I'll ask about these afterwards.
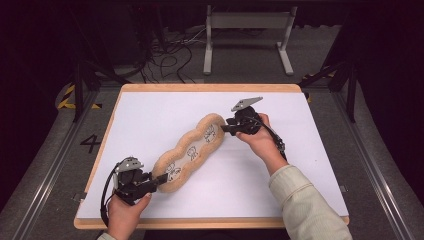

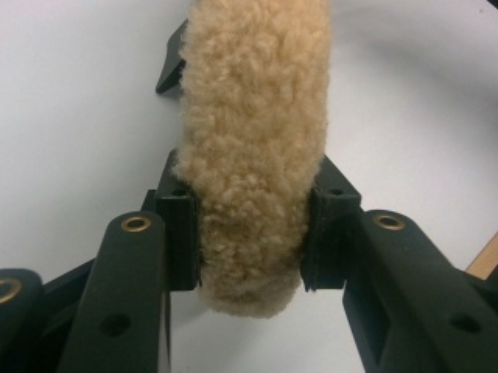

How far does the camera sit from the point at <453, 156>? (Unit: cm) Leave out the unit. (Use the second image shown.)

28.2

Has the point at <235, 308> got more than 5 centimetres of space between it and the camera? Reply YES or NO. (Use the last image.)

YES.

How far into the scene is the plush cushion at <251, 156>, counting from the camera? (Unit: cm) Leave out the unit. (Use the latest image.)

8.7

